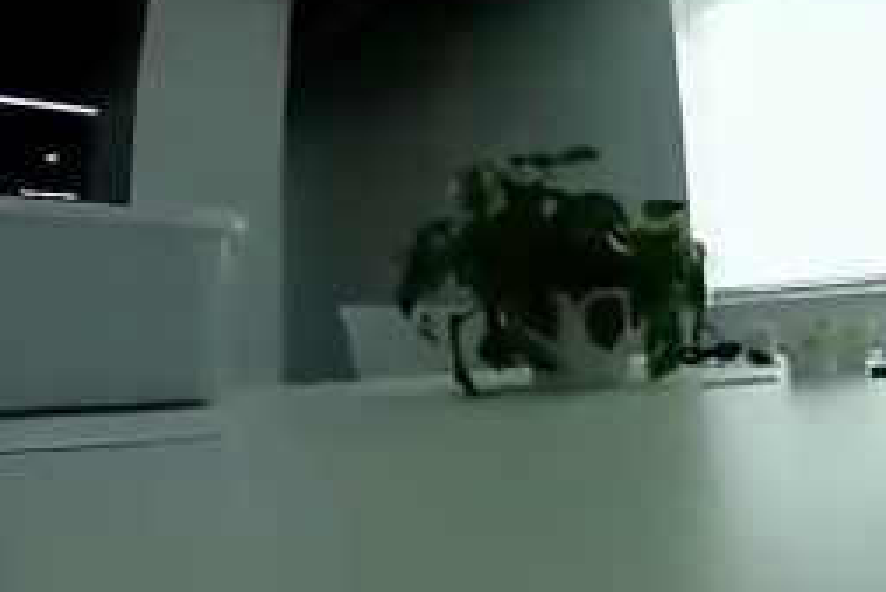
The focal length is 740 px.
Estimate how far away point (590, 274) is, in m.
0.935
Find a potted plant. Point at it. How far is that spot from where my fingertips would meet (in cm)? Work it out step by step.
Where the fingertips would meet: at (536, 552), depth: about 12.4 cm
Potted plant: at (555, 271), depth: about 94.9 cm
Ahead = object depth - fingertip depth = 94.9 - 12.4 = 82.5 cm
Right of the fingertips: about 0.7 cm
Down from the fingertips: about -4.5 cm
Straight-line distance = sqrt(ahead^2 + right^2 + down^2) = sqrt(82.5^2 + 0.7^2 + (-4.5)^2) = 82.6 cm
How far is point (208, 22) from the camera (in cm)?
285.5
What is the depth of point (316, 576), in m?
0.227
